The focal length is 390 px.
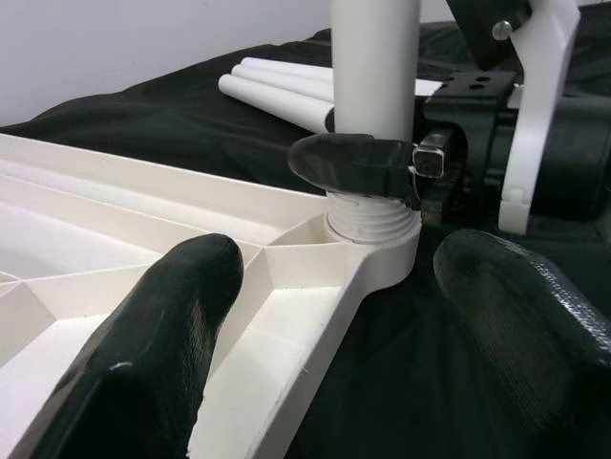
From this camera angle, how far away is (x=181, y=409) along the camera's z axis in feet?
0.21

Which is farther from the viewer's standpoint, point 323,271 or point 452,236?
point 323,271

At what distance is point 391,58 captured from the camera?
0.507ft

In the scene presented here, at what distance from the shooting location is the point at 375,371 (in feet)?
0.65

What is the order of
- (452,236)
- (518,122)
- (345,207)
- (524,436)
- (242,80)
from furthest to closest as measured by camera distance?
(242,80)
(345,207)
(518,122)
(452,236)
(524,436)

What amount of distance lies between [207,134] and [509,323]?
1.434 ft

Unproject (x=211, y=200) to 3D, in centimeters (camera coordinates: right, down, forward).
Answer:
(-7.6, -2.1, 28.5)

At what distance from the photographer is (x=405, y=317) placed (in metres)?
0.23

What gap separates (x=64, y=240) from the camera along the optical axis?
28.5 cm

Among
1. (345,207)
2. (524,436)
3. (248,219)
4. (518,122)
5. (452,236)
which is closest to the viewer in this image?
(524,436)

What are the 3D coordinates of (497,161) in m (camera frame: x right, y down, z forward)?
(0.069, -0.025, 0.144)

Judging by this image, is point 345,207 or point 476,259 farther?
point 345,207

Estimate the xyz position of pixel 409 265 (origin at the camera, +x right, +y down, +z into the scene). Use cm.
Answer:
(5.3, 2.0, 21.7)

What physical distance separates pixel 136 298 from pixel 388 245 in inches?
5.94

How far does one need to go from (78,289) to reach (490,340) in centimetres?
21.6

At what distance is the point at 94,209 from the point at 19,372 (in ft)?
0.41

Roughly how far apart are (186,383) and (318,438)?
0.13 m

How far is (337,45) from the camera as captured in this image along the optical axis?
161mm

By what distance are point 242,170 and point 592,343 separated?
351 mm

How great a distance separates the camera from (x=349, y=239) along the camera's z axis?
203 mm

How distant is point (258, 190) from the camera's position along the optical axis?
0.843 ft

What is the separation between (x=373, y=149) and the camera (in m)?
0.16

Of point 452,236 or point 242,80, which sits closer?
point 452,236
